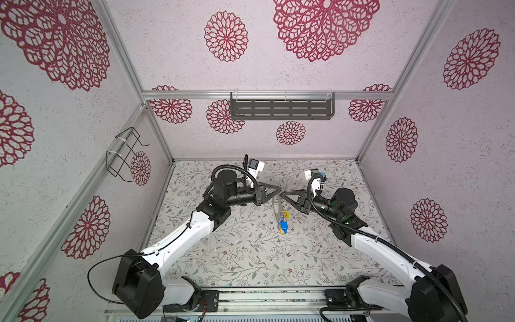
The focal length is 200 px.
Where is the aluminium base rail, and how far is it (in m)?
(341, 302), 0.747 m
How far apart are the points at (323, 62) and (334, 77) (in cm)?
9.3
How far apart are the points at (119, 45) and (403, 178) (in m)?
1.323
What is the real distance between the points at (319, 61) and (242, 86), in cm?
34.9
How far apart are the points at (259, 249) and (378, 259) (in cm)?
48.8
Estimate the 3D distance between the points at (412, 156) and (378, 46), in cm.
48.8
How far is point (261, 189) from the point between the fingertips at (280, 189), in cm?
9.6
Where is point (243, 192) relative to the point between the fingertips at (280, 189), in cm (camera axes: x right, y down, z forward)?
-12.4, 0.8, -5.6
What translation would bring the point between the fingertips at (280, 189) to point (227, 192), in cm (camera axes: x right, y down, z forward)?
-16.6, 0.6, -10.2
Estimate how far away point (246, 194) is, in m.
0.629
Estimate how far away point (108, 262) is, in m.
0.415
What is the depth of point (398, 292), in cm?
52.4
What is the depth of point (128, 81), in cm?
87.3
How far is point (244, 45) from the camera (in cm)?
80.2
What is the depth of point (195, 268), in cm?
83.5
